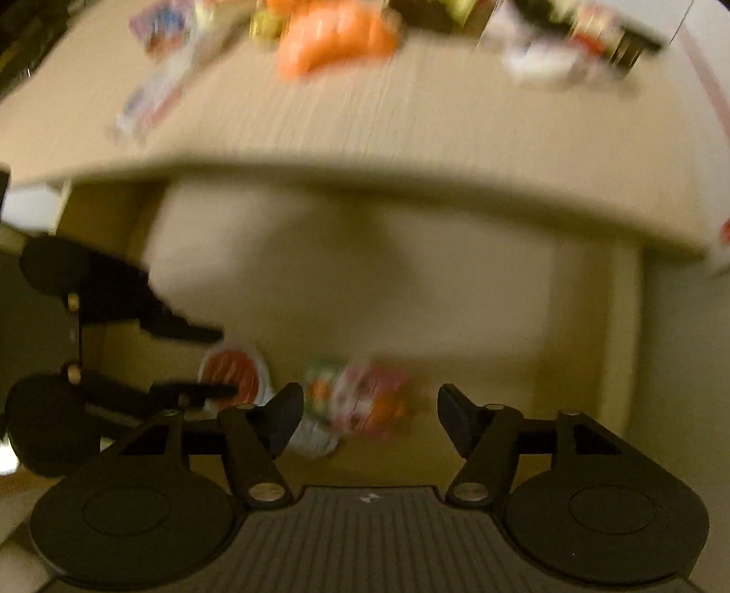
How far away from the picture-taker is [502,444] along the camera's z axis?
70 millimetres

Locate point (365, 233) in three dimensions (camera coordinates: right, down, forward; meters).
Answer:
(0.000, -0.039, 0.213)

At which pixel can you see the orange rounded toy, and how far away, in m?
(332, 30), 0.113 m

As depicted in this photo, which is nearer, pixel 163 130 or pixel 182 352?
pixel 163 130

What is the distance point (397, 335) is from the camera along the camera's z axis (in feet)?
0.655

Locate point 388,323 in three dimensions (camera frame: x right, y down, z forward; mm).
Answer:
(14, 16, 202)

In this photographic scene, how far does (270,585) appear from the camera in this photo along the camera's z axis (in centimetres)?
3.3

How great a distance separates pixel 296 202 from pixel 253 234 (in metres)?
0.037

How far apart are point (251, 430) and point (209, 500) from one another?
29mm

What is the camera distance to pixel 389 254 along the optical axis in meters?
0.208

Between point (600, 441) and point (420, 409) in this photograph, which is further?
point (420, 409)

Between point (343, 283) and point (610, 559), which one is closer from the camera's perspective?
point (610, 559)

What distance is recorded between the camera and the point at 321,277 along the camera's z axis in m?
0.214

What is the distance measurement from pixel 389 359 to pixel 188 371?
14.4 centimetres

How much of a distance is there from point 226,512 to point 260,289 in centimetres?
18.4

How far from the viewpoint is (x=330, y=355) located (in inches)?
8.08

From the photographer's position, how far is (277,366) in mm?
211

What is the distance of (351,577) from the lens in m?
0.036
